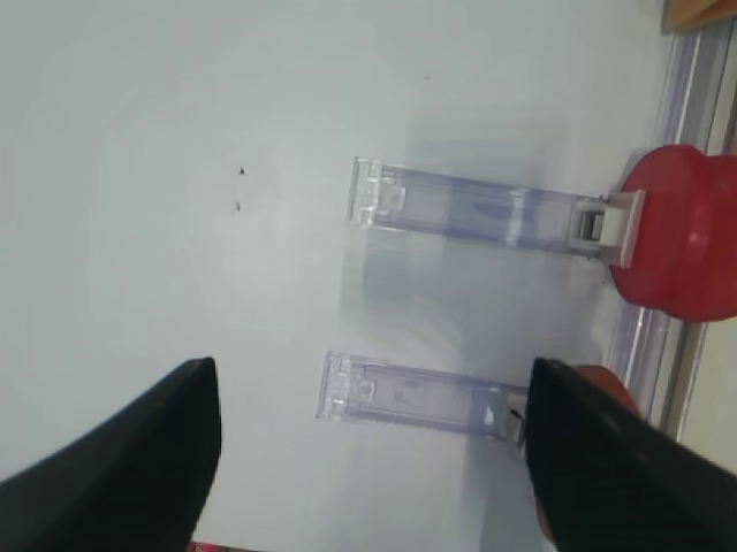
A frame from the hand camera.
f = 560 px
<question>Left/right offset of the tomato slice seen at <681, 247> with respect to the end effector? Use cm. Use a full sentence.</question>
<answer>In the left-right direction, the tomato slice seen at <681, 247> is displaced from the claw by 13.5cm right.</answer>
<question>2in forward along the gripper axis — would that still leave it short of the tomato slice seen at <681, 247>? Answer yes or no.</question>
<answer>Yes</answer>
